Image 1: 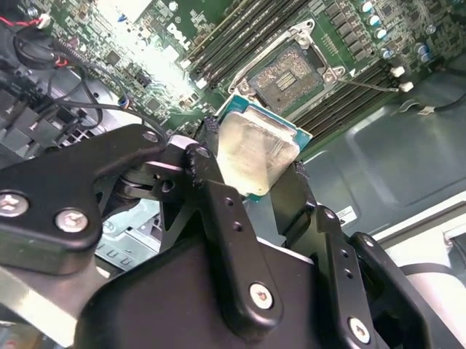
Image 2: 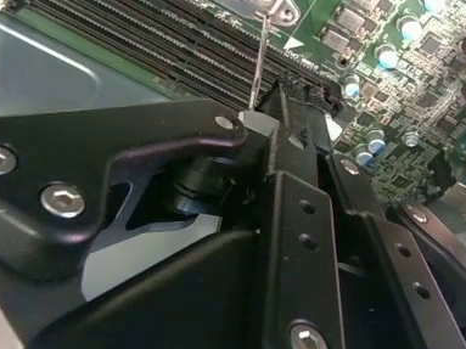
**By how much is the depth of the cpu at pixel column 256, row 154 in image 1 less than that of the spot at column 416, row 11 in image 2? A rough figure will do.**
4 cm

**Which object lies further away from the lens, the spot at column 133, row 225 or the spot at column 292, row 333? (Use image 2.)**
the spot at column 133, row 225

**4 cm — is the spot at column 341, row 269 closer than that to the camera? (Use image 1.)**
no

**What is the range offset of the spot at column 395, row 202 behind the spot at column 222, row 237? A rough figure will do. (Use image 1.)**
15 cm

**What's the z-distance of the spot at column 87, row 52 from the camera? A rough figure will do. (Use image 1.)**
28 cm

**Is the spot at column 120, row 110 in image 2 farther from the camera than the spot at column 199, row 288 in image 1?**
yes

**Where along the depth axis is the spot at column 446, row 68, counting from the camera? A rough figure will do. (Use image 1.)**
28 cm

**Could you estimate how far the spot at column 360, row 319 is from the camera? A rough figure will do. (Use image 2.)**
8 cm

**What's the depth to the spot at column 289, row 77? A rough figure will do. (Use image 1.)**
29 cm

